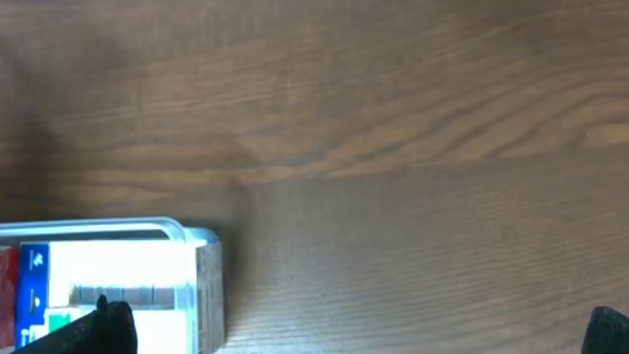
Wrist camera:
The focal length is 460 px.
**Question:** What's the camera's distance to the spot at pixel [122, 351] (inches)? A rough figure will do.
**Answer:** 4

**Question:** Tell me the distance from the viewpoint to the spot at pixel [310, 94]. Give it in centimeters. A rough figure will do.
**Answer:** 41

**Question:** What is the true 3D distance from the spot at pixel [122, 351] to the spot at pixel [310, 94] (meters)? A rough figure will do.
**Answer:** 0.34

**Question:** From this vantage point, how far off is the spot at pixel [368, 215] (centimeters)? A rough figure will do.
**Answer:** 39

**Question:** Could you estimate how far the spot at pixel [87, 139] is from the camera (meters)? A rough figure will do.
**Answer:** 0.45

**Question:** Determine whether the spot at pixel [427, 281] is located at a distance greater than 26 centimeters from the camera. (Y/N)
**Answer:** Y

